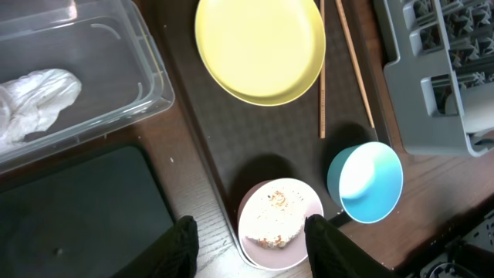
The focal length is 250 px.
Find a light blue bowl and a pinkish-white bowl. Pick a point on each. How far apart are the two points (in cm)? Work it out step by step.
Light blue bowl: at (366, 171), depth ≈ 40.7 cm
Pinkish-white bowl: at (275, 259), depth ≈ 33.8 cm
Gap in the image plane ≈ 19.1 cm
Depth gap = 40.7 − 33.8 = 6.9 cm
Total distance = √(gap in the image plane² + depth gap²) = √(19.1² + 6.9²) = 20.3 cm
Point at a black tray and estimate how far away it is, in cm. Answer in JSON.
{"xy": [259, 143], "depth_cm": 35.7}
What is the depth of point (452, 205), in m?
0.492
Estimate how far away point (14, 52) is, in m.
0.264
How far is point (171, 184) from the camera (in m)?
0.320
